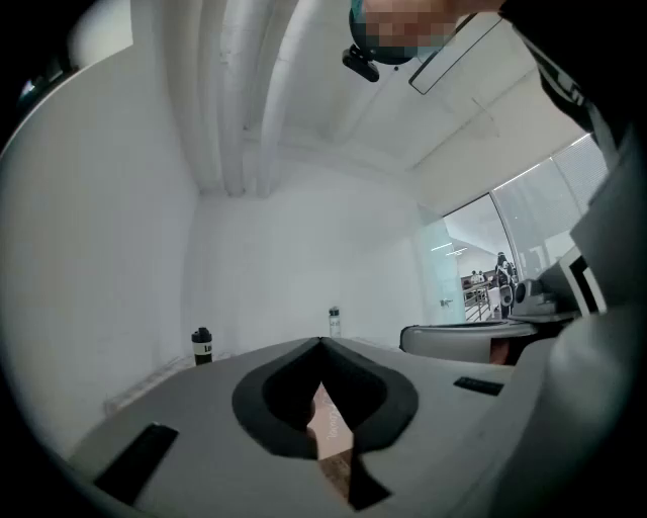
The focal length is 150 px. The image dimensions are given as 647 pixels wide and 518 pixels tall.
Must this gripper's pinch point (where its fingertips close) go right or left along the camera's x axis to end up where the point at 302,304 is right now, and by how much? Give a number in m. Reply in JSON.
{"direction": "left", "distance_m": 0.146}

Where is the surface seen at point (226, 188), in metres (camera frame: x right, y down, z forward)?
(-0.716, -0.515, 0.965)

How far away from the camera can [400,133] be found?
64.88 inches

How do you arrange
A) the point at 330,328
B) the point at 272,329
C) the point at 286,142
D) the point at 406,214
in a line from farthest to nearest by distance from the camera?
the point at 406,214, the point at 286,142, the point at 330,328, the point at 272,329

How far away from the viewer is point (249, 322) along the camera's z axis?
0.845m

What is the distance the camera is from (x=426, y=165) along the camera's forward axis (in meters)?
2.106

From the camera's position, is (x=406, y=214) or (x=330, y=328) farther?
(x=406, y=214)

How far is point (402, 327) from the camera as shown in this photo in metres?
1.217

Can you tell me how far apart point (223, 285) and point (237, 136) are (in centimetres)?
87.0

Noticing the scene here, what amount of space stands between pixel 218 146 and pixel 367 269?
134.0 centimetres

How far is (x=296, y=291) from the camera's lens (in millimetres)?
992

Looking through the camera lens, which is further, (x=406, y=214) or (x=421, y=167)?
(x=421, y=167)

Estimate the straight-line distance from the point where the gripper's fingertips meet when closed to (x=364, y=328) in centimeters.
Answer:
114.0

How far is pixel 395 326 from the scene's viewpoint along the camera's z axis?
1.193 m

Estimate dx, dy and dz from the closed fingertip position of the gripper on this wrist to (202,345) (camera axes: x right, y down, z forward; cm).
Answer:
(-48.6, 29.5, 35.0)

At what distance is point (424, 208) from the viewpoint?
179.6 cm

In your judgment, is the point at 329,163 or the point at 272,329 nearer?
the point at 272,329

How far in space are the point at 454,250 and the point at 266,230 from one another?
98.48 inches

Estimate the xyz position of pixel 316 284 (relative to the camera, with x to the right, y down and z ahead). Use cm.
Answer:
(-4.5, 18.9, 105.0)

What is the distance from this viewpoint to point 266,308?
0.902 metres

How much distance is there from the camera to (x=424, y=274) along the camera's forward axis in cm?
146.9

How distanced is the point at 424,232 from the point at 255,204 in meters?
1.836

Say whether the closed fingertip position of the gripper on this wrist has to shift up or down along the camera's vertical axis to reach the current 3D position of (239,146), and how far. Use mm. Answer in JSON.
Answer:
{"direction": "up", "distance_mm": 686}

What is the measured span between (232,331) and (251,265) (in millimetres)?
431

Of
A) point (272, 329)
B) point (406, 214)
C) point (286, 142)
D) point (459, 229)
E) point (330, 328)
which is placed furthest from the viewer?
point (459, 229)

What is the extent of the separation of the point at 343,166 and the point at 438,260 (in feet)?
5.197

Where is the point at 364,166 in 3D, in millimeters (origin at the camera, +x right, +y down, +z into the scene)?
(476, -1063, 1582)
